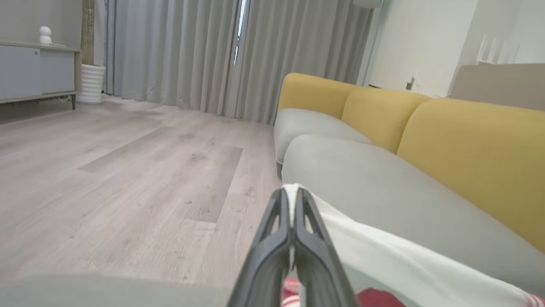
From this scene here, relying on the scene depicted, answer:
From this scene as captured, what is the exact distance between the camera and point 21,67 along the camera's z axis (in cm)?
182.6

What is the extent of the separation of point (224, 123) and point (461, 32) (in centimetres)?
223.4

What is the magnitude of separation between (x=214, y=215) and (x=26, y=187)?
0.74 metres

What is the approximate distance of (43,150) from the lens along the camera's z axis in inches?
60.07

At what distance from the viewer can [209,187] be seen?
143.9 cm

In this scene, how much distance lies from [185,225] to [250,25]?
2.82 meters

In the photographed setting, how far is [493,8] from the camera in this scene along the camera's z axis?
5.014 feet

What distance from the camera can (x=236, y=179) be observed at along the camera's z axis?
1.61 m

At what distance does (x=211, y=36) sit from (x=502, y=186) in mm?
3208

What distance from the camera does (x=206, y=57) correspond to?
11.061 ft

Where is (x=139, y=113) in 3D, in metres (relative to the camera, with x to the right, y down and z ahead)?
(-1.263, -0.372, 2.773)

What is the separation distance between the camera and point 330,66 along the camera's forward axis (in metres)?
3.42

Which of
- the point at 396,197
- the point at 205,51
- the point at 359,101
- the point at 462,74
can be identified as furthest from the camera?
the point at 205,51

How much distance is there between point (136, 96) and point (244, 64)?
1330 mm

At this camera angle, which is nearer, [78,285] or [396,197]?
[78,285]

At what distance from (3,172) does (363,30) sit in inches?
134.26

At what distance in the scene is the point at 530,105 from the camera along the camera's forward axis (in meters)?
1.09

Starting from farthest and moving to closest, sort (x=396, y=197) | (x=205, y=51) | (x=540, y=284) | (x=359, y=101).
(x=205, y=51) > (x=359, y=101) > (x=396, y=197) > (x=540, y=284)

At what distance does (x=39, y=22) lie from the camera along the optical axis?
2336mm

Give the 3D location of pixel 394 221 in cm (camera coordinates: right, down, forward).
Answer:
(26.1, 14.6, 57.9)

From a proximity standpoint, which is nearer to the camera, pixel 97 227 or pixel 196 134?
pixel 97 227

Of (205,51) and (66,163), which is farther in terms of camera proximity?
(205,51)

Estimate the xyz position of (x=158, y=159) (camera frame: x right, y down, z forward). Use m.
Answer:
(-0.671, 0.038, 1.707)
